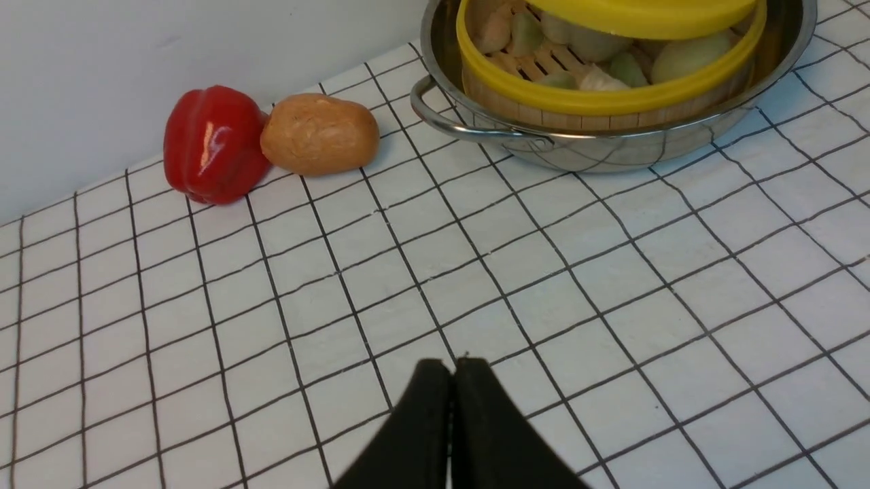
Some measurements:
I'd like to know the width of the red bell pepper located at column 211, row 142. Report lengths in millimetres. 73
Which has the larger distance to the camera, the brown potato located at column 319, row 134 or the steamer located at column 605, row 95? brown potato
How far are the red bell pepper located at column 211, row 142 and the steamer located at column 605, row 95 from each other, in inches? 11.3
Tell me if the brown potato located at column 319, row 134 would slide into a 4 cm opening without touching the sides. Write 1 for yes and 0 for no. 0
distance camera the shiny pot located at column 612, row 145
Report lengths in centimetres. 39.7
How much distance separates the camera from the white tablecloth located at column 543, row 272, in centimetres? 41.0
